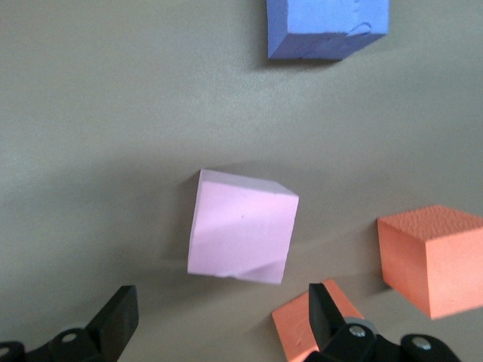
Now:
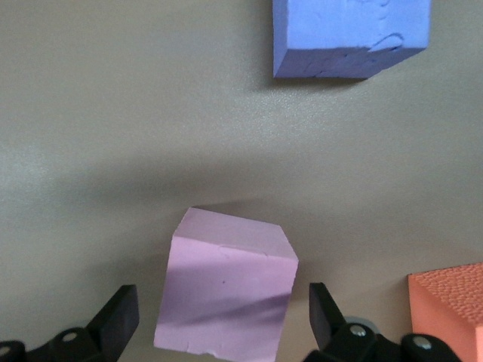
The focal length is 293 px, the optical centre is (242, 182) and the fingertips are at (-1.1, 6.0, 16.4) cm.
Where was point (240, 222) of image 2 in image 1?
[245, 178]
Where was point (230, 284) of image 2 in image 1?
[247, 218]
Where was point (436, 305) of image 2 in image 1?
[398, 235]
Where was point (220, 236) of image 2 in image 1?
[236, 183]
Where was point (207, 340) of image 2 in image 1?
[230, 265]
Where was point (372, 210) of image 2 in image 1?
[348, 167]
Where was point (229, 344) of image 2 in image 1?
[248, 266]
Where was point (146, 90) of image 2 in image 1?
[161, 69]
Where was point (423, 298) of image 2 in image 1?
[389, 231]
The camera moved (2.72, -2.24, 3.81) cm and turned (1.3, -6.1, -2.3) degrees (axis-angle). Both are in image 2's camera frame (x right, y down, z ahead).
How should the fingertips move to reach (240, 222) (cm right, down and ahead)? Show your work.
In image 1: (245, 178)
Lens distortion: small
With the camera's turn undone = (245, 178) rotated by (-1.3, 6.1, 2.3) degrees = (276, 185)
Disparity in y = 185 − 222 = -37 px
Pixels from centre = 185 − 182 = 3 px
Depth = (focal length × move down − pixels from centre × move ahead) / disparity = (293 × (-2.24) − 3 × 3.81) / (-37) = (-656.32 − 11.43) / (-37) = -667.75 / (-37) = 18.0 cm
Right of the camera = (x − centre x) × depth / focal length = (240 − 242) × 18.0 / 293 = -0.1 cm
Down from the camera = (y − centre y) × depth / focal length = (222 − 182) × 18.0 / 293 = 2.5 cm
Offset = (right, down, depth) − fingertips = (-0.1, 2.5, 18.0) − (-1.1, 6.0, 16.4) = (1.0, -3.5, 1.6) cm
Between the fingers? no
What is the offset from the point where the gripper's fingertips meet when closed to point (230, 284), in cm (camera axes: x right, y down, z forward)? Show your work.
In image 1: (247, 218)
Lens distortion: small
With the camera's turn undone = (247, 218) rotated by (-1.3, 6.1, 2.3) degrees = (277, 226)
Disparity in y = 226 − 284 = -58 px
Pixels from centre = 226 − 182 = 44 px
Depth = (focal length × move down − pixels from centre × move ahead) / disparity = (293 × (-2.24) − 44 × 3.81) / (-58) = (-656.32 − 167.64) / (-58) = -823.96 / (-58) = 14.2 cm
Right of the camera = (x − centre x) × depth / focal length = (230 − 242) × 14.2 / 293 = -0.6 cm
Down from the camera = (y − centre y) × depth / focal length = (284 − 182) × 14.2 / 293 = 4.9 cm
Offset = (right, down, depth) − fingertips = (-0.6, 4.9, 14.2) − (-1.1, 6.0, 16.4) = (0.5, -1.1, -2.2) cm
Between the fingers? maybe
